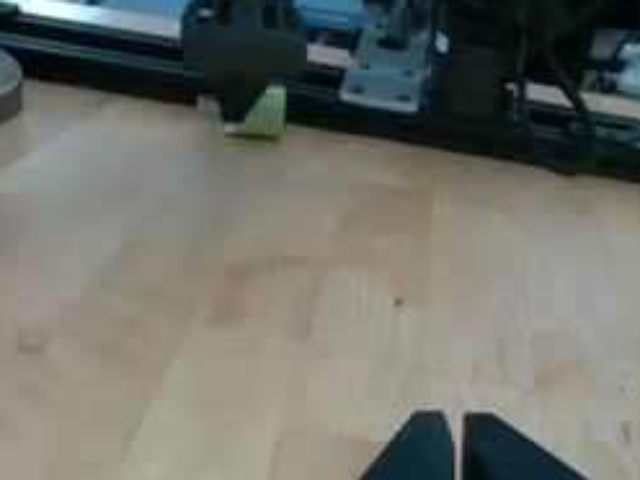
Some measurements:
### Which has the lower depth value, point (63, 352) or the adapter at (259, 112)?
point (63, 352)

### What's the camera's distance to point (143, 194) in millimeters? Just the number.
431

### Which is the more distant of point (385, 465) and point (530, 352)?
point (530, 352)

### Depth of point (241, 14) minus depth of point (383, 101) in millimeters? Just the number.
-146

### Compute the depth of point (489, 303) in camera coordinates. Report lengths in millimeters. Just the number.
378

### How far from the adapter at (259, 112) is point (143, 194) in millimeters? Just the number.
110

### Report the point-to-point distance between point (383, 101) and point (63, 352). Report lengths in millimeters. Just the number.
293

